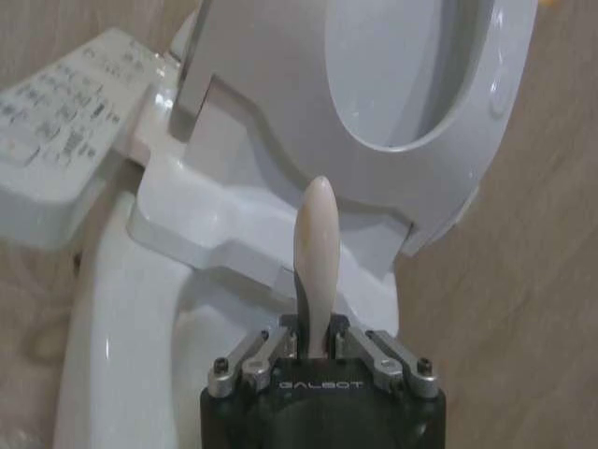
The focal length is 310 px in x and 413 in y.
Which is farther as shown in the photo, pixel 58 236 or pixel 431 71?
pixel 431 71

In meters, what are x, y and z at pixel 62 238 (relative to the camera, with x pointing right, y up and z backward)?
(-0.149, -0.006, -0.188)

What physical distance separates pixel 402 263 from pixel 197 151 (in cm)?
70.9

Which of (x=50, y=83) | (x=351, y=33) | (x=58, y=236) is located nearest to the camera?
(x=58, y=236)

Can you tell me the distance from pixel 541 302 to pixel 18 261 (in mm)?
1059

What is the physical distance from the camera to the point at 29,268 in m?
0.635

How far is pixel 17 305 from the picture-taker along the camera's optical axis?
2.034ft

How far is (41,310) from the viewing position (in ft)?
2.082

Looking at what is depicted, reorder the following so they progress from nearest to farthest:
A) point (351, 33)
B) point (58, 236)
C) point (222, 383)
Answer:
1. point (222, 383)
2. point (58, 236)
3. point (351, 33)

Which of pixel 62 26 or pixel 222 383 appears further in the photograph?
pixel 62 26

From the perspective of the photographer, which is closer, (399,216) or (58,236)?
(58,236)

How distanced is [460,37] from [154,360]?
450mm

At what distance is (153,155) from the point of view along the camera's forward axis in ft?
1.071

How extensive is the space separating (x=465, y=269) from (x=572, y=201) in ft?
0.742

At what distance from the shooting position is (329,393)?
4.59 inches

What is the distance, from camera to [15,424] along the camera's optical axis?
52.8cm

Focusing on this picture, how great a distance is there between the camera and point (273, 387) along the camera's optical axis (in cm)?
11.9

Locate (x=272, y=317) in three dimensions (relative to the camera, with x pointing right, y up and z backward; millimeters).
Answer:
(-39, -91, -408)

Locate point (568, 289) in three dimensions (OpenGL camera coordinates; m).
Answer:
(0.491, -0.087, -0.546)

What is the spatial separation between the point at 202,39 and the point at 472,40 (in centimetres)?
32.6

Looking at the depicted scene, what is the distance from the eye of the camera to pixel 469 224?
75.4 cm

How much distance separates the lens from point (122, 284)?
0.850 feet

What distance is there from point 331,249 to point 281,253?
23.1 centimetres
